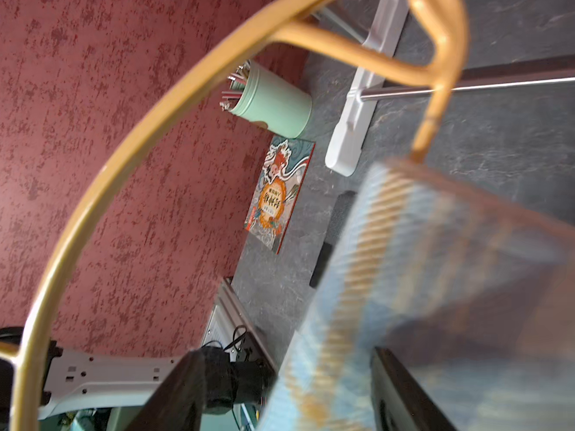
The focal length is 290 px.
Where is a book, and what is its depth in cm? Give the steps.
Pixel: (281, 175)
Opposite edges: (260, 239), (294, 139)
Span in pixels = sqrt((294 - 260)^2 + (239 - 139)^2) = 106 px
True span ≈ 23.1 cm
Distance = focal length * true span / span in pixels = 290 * 23.1 / 106 = 63.2 cm
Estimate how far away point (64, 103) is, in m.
0.574
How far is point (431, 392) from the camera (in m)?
0.103
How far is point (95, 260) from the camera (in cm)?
66.4
